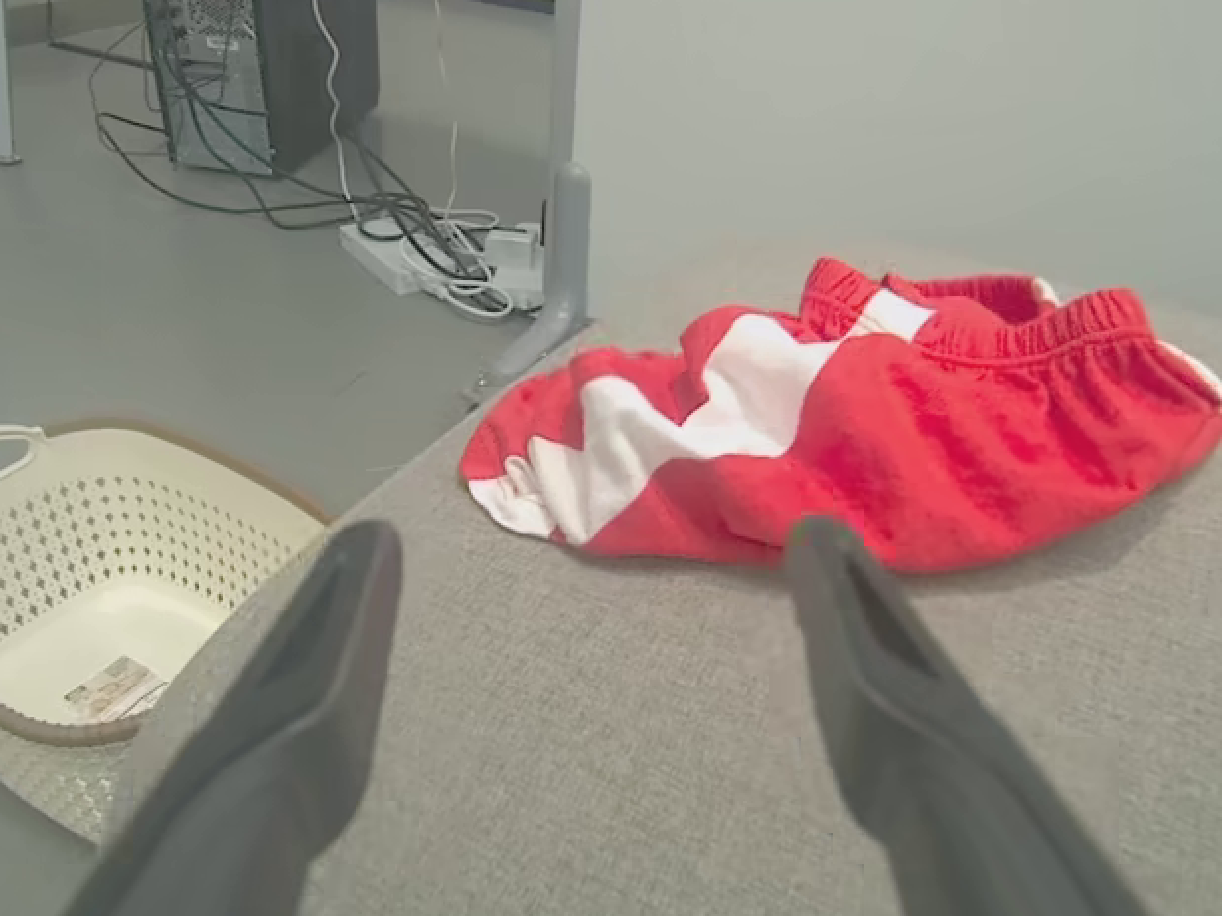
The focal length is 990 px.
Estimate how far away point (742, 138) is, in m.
0.931
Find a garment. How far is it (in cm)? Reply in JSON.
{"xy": [958, 412], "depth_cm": 30.3}
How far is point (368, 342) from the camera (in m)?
1.240
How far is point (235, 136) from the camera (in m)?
1.612
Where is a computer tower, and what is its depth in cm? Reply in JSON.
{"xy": [235, 44], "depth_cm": 152.3}
